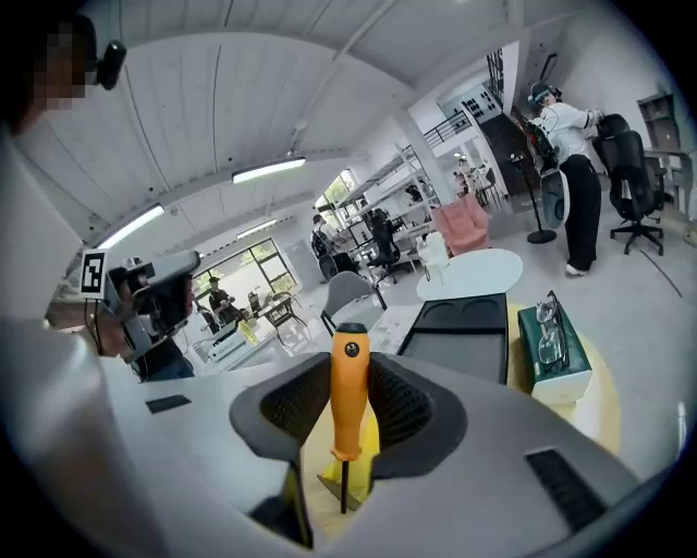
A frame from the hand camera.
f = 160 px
- From this vantage point, how far off is pixel (388, 295) (metres)? Format: JSON
- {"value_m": 2.48}
- Depth of pixel (204, 199) from the viewer (metres)? Format: JSON
- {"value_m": 2.26}
- Pixel (448, 227) and the black box at (462, 331): which of them is farther from the lens? Format: JSON
- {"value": "pixel (448, 227)"}
